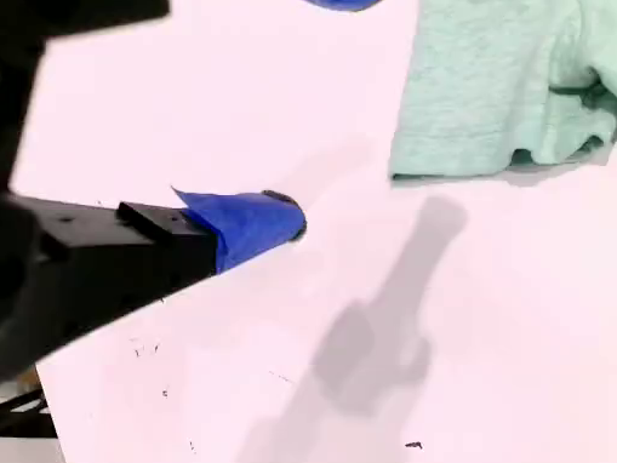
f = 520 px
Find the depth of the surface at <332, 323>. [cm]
The depth is 18.3 centimeters.
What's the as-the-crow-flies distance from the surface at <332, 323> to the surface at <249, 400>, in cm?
Close to 5.0 centimeters.
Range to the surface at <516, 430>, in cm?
I'd estimate 12.8 centimeters.
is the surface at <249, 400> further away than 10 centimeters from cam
yes
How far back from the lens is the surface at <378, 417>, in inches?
The depth is 6.2 inches.
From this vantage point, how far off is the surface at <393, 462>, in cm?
15.1 centimeters from the camera.
